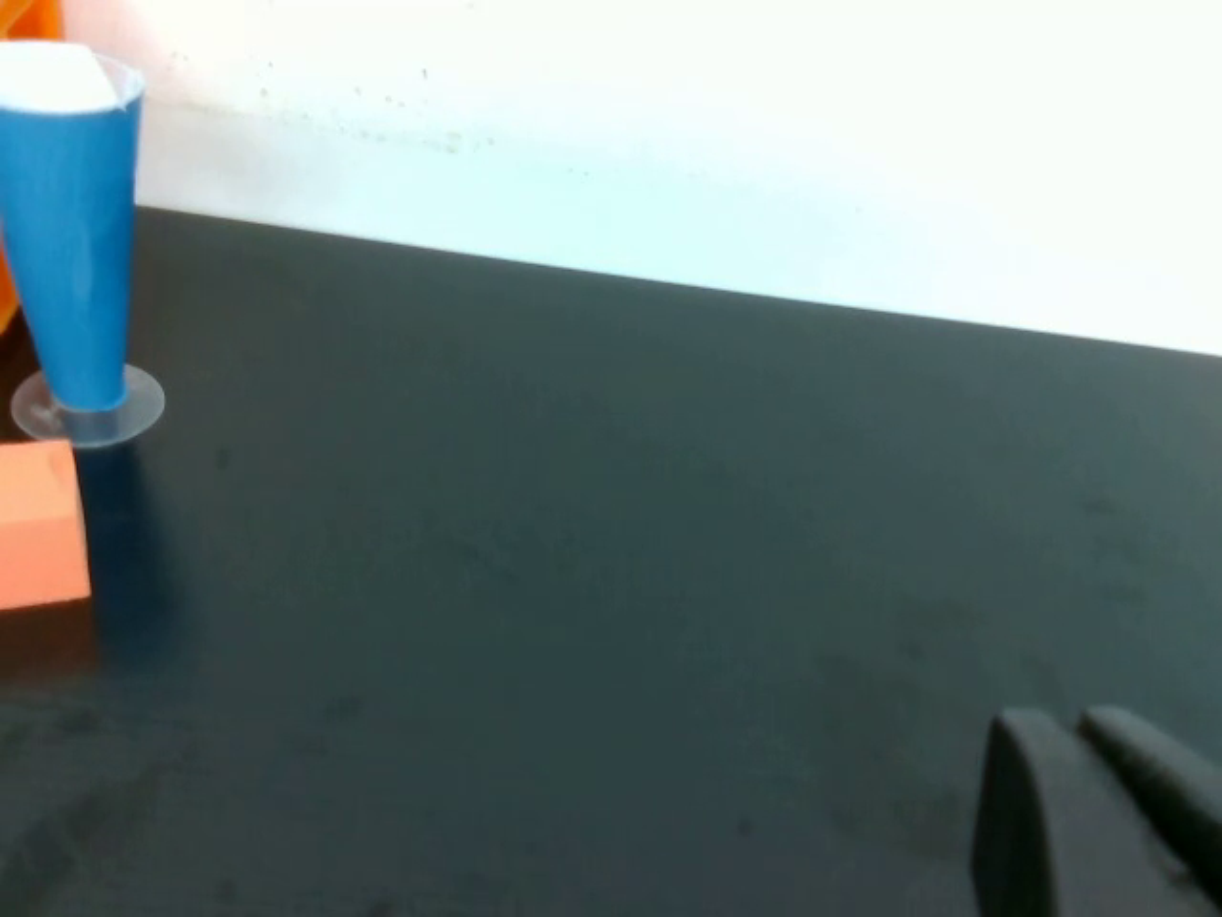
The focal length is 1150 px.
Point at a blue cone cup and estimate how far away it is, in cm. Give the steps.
Pixel: (69, 100)
Edge pixels: (65, 45), (89, 443)
Size in pixels = √((89 − 65)² + (443 − 45)²) = 399 px
Real size ≈ 14.1 cm
Depth = focal length × real size / size in pixels = 1150 × 14.1 / 399 = 40.6 cm
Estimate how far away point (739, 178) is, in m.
0.57
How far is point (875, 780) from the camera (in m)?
0.38
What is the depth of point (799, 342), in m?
0.58
